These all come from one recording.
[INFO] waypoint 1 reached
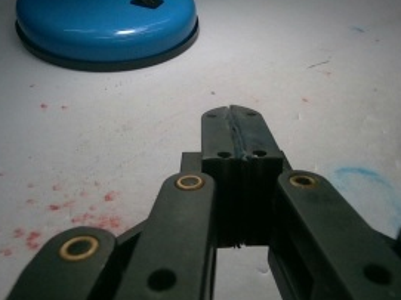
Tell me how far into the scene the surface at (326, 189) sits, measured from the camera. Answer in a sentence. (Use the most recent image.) The depth is 74 mm.
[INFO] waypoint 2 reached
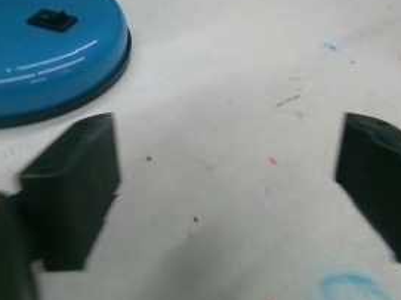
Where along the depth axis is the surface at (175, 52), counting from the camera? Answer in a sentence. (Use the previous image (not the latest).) The depth is 246 mm.
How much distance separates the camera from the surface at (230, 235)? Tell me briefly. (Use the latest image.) About 136 mm from the camera.
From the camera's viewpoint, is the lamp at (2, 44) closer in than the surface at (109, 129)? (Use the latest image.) no
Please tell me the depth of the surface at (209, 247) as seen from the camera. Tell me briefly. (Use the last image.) About 132 mm.
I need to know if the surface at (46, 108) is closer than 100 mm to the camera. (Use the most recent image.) no
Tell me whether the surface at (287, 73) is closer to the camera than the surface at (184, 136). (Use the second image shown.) no
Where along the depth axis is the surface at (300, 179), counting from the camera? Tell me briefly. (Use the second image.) 161 mm.
